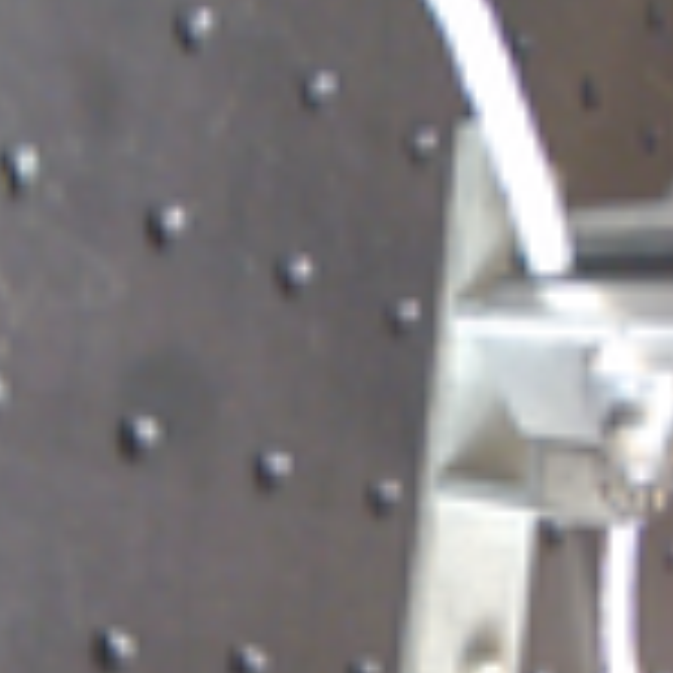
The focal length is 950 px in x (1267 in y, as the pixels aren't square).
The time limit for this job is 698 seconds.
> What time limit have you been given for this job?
The time limit for this job is 698 seconds.
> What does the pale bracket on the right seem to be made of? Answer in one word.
Metal
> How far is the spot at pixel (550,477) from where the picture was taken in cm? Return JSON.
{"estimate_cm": 15.7}
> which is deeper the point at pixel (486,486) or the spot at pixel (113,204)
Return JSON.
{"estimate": "point at pixel (486,486)"}
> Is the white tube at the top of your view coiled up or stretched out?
It is stretched out, not coiled.
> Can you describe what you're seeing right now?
I see a dark panel dotted with evenly spaced holes or studs, next to a pale metal-looking bracket with white tubing or cable around it.
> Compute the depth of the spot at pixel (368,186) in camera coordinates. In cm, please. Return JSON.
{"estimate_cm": 17.0}
